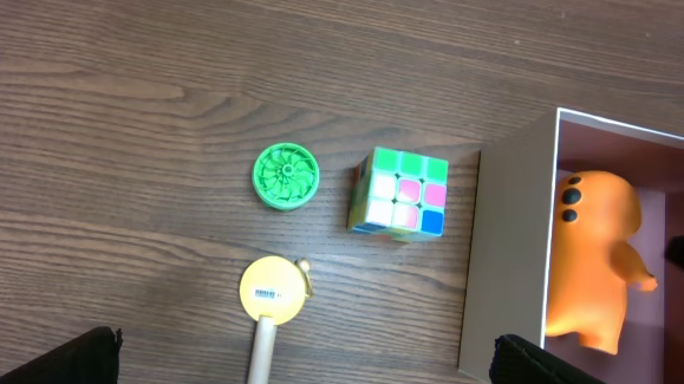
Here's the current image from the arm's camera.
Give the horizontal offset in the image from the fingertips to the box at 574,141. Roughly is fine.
0.20 m right
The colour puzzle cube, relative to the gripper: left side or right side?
right
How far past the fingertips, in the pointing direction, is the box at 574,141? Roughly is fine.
approximately 0.21 m
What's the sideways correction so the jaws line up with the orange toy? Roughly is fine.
0.21 m right
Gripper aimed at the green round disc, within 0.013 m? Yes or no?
no
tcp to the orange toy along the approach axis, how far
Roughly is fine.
approximately 0.16 m
